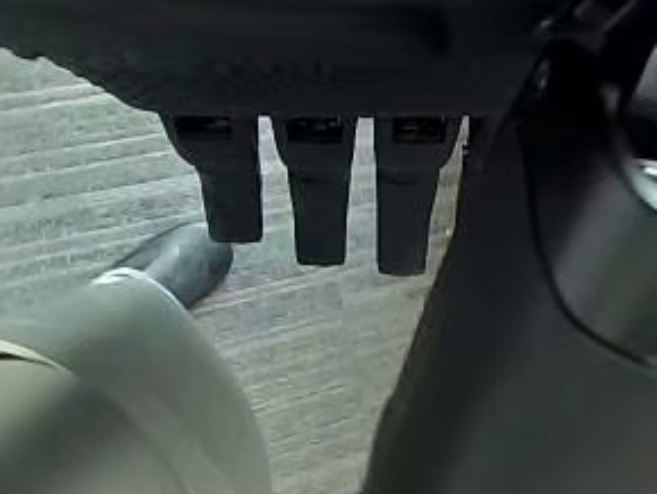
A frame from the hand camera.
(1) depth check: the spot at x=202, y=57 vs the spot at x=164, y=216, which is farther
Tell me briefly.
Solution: The spot at x=164, y=216, by depth.
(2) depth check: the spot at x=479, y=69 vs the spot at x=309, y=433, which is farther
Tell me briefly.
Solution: The spot at x=309, y=433, by depth.
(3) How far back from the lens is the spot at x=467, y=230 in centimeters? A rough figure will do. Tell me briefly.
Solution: 7 centimeters, roughly.
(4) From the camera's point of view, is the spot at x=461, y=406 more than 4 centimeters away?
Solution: yes
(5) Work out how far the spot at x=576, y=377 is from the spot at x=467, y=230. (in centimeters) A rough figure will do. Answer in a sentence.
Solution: It's about 2 centimeters.
